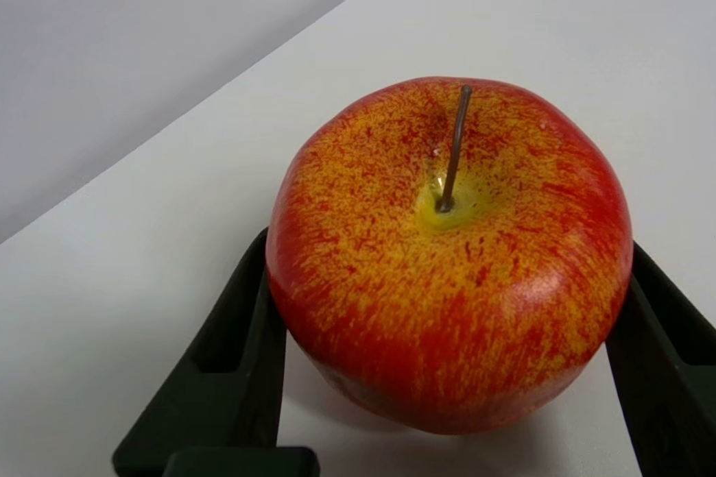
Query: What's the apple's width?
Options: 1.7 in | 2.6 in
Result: 2.6 in
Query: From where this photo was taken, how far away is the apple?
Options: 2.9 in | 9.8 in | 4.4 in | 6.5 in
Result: 2.9 in
